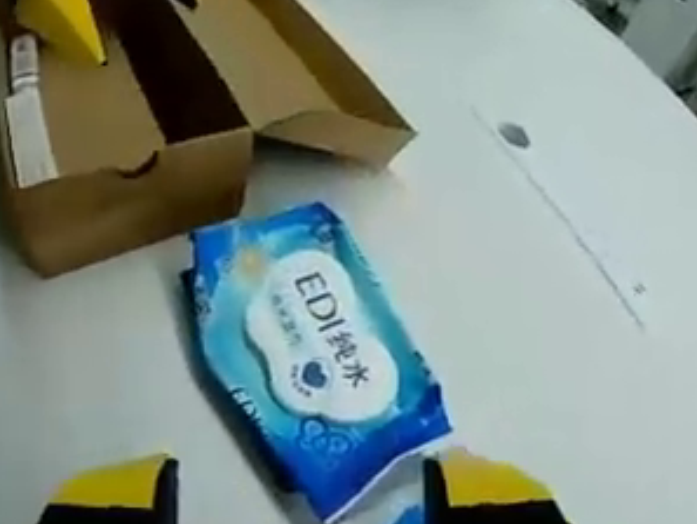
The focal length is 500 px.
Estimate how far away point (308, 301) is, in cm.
29.8
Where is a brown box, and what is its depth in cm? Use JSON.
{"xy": [153, 130], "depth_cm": 40.5}
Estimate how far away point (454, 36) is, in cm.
61.2
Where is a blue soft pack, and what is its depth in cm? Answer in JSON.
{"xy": [306, 341], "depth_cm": 28.5}
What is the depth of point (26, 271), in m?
0.310
